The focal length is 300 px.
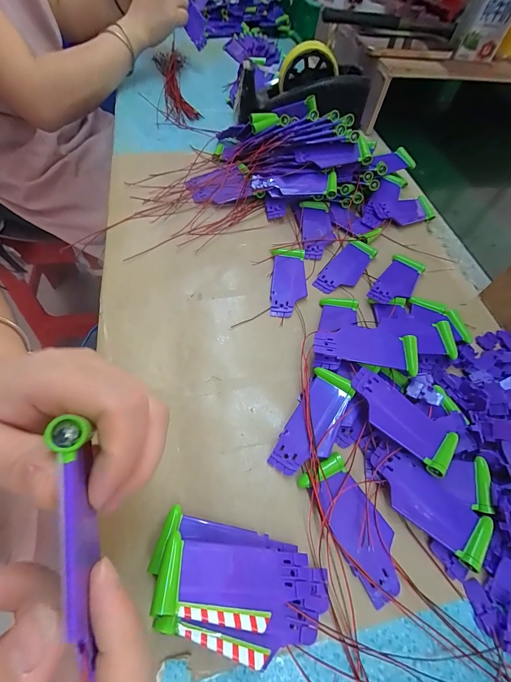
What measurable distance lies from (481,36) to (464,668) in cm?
78.1

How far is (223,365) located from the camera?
0.275m

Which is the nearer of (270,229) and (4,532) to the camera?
(4,532)

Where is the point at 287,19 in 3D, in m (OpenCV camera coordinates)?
(0.075, -0.760, 0.712)

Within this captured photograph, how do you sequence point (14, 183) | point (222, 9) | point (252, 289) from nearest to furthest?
1. point (252, 289)
2. point (14, 183)
3. point (222, 9)

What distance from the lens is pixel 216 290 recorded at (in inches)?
12.51

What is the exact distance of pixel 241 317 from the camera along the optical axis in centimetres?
30.1

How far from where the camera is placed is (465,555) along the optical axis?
20.0cm

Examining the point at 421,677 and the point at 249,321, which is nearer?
the point at 421,677

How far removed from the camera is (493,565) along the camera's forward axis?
0.204m

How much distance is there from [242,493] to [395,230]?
0.353 m

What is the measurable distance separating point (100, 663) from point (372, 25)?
79.7 centimetres

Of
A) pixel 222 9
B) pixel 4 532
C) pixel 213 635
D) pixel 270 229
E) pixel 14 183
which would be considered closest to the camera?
pixel 213 635

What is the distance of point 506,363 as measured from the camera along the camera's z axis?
0.280 m

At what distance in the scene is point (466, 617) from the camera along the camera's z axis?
7.62 inches

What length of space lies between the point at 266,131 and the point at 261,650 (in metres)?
0.488

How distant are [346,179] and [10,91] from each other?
0.506 meters

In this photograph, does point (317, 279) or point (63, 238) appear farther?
point (63, 238)

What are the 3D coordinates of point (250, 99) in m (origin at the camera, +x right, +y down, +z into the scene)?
(-0.007, -0.348, 0.436)

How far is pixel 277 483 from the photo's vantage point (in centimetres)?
22.9

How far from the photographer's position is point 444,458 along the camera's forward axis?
220 millimetres

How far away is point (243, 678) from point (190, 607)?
0.060 metres

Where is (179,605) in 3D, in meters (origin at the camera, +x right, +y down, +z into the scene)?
(-0.040, 0.139, 0.158)
